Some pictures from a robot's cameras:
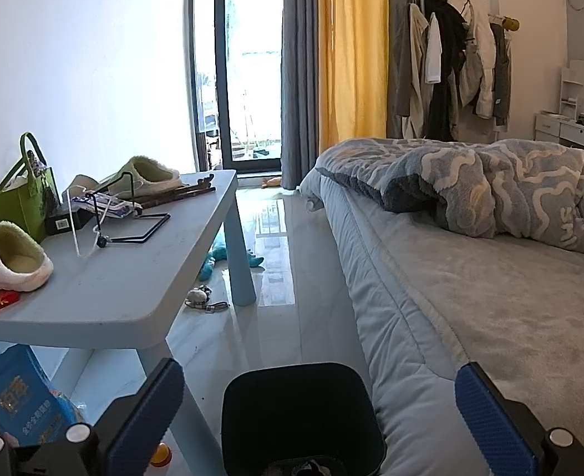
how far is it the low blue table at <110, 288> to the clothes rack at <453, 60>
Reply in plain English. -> approx 212.0 centimetres
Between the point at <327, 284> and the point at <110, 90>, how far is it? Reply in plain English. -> Around 117.1 centimetres, point to point.
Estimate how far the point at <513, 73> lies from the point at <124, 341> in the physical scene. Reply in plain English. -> I get 283.0 centimetres.
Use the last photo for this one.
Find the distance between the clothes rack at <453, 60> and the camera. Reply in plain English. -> The depth is 171.3 centimetres.
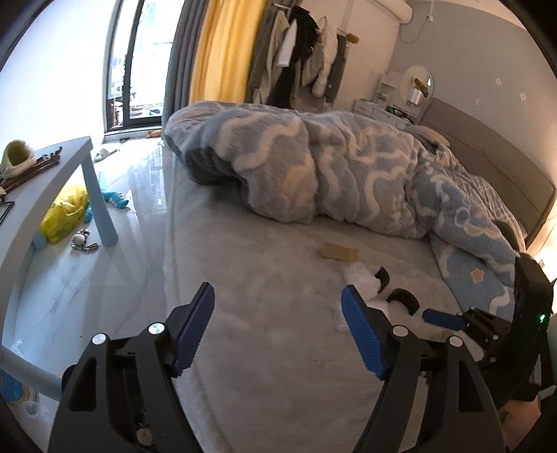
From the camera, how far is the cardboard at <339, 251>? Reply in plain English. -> The cardboard at <339, 251> sits about 28.2 centimetres away.
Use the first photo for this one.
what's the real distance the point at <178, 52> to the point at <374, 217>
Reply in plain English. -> Approximately 199.8 centimetres.
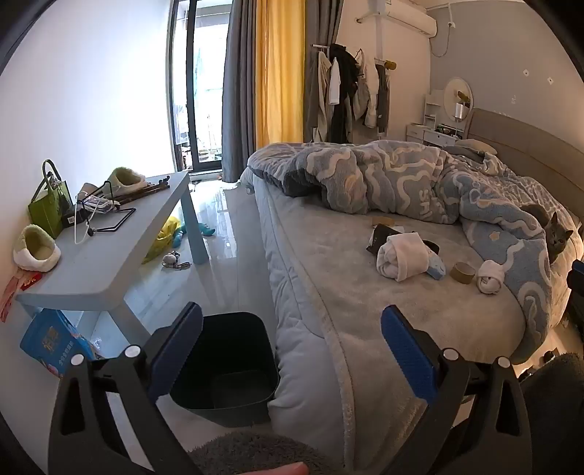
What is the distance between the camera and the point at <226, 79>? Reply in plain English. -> Its depth is about 152.3 centimetres.
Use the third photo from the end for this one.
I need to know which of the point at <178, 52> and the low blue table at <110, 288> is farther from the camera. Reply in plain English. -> I think the point at <178, 52>.
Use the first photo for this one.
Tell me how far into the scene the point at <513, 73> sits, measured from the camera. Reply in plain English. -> Somewhere near 197.7 centimetres.
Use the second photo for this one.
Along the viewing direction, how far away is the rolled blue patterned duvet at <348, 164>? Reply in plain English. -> 34.1 centimetres.
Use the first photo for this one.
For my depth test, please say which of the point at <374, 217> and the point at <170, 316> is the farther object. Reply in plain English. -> That would be the point at <374, 217>.
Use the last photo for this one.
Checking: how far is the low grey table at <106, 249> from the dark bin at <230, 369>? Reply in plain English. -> ~48.1 centimetres
